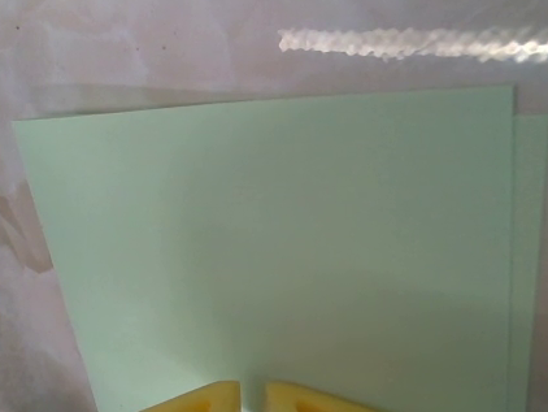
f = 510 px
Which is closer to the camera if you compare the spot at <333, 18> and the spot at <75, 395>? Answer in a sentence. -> The spot at <333, 18> is nearer the lens.
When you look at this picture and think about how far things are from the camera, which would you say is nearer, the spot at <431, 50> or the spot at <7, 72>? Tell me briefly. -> Going with the spot at <431, 50>.
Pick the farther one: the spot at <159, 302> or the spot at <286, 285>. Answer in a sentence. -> The spot at <159, 302> is the more distant one.
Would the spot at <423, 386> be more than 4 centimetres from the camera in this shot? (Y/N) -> Y
